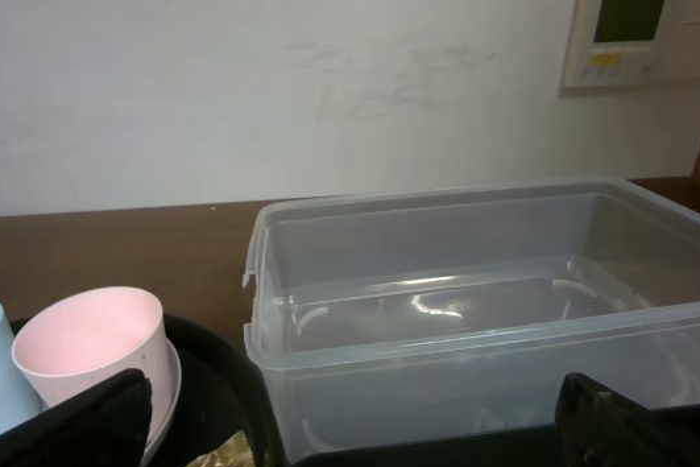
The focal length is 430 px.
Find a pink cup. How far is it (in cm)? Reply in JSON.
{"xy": [95, 335], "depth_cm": 26.7}
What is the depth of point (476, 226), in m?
0.391
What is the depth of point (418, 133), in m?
0.605
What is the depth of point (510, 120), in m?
0.606
